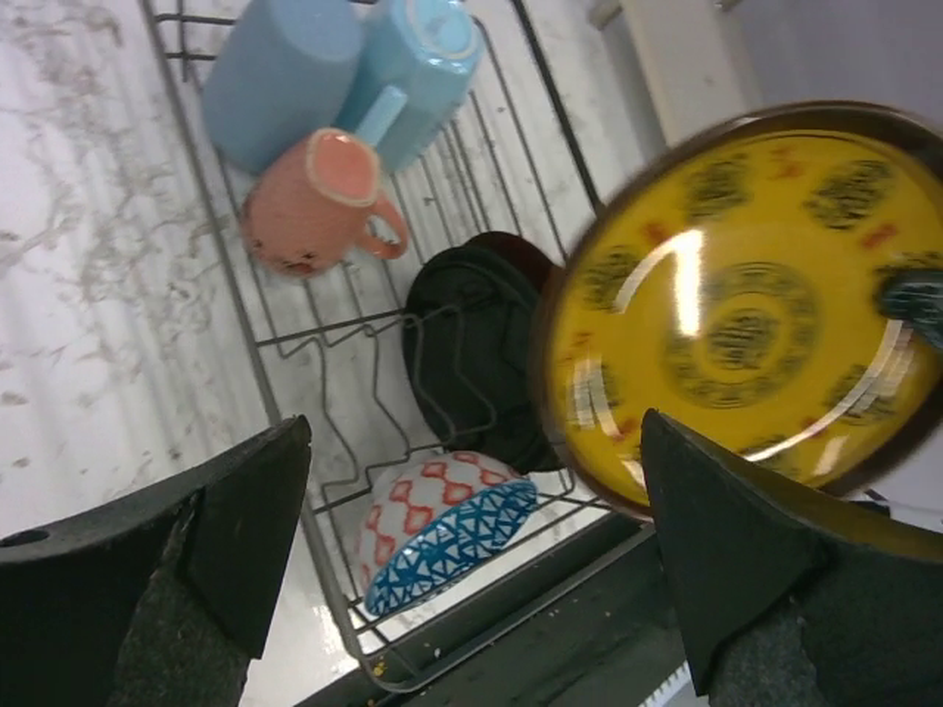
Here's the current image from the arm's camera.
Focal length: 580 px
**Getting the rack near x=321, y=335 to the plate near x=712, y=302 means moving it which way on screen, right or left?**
right

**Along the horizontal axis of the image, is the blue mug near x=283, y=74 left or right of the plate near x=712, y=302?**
left

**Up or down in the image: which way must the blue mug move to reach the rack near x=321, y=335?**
down

